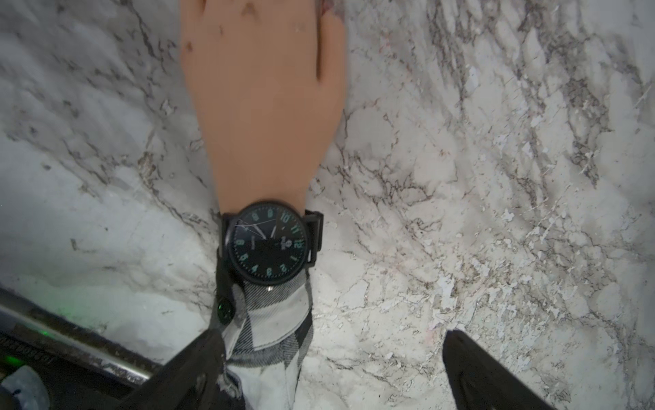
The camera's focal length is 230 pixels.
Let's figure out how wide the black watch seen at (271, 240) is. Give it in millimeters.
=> Roughly 52mm.
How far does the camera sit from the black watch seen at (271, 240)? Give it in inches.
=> Roughly 4.6in.
